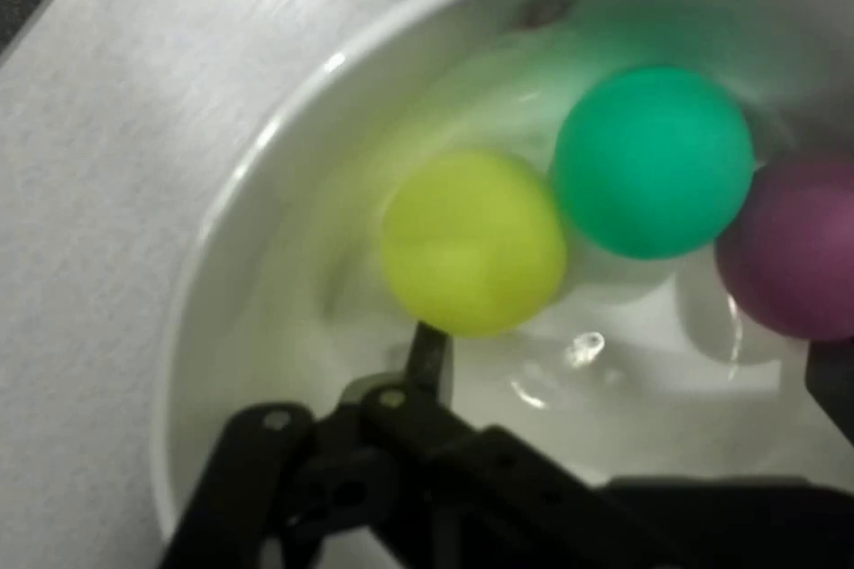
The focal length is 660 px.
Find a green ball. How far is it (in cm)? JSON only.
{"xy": [655, 163], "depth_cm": 12.5}
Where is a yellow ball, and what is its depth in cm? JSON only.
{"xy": [472, 241], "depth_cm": 13.7}
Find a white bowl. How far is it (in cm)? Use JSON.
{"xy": [218, 225], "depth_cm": 10.6}
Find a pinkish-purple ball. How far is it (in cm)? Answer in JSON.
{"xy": [816, 247], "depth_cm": 13.2}
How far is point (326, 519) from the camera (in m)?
0.11
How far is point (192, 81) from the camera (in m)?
0.17
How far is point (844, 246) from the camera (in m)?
0.13
